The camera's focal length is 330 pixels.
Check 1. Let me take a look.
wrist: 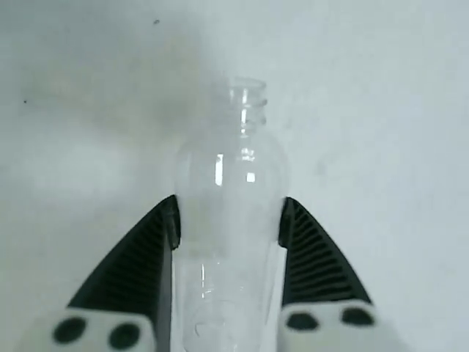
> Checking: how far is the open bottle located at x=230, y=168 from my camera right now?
15.3 centimetres
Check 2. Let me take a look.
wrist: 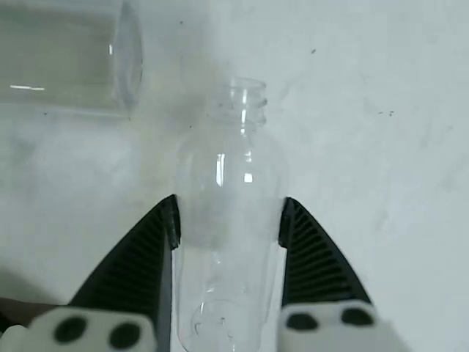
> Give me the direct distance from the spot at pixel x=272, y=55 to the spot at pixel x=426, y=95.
7.5 centimetres
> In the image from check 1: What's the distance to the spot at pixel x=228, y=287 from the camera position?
16.9 centimetres
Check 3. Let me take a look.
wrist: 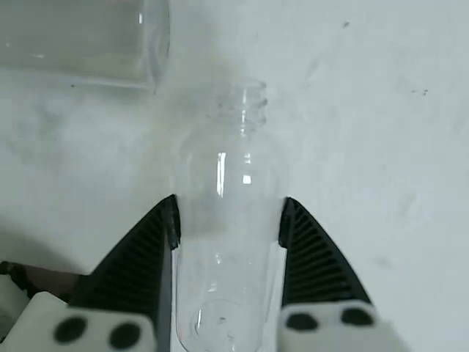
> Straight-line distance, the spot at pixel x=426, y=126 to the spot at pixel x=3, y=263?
26.2 centimetres
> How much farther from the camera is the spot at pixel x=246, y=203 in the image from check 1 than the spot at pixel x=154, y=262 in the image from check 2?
5.7 centimetres
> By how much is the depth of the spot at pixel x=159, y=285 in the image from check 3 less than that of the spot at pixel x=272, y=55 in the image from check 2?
5.6 centimetres
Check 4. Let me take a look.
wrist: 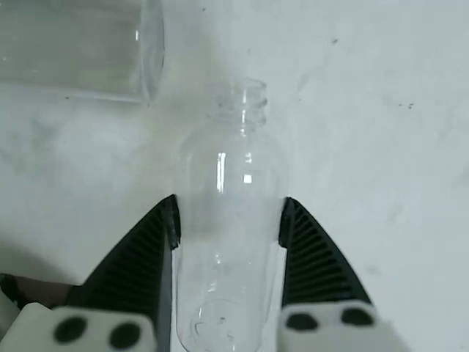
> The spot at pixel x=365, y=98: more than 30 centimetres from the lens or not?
no
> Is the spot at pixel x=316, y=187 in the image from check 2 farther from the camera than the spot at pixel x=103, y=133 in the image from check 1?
yes
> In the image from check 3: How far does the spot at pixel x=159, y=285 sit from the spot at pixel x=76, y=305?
2.1 centimetres
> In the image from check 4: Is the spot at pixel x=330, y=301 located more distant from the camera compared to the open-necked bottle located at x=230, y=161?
no
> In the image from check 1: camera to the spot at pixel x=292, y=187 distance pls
17.1 centimetres
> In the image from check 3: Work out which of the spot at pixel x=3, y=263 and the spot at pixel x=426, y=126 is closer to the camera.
the spot at pixel x=426, y=126
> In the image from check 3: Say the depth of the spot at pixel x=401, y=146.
16.2 centimetres
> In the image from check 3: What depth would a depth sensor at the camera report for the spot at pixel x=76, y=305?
7.9 centimetres
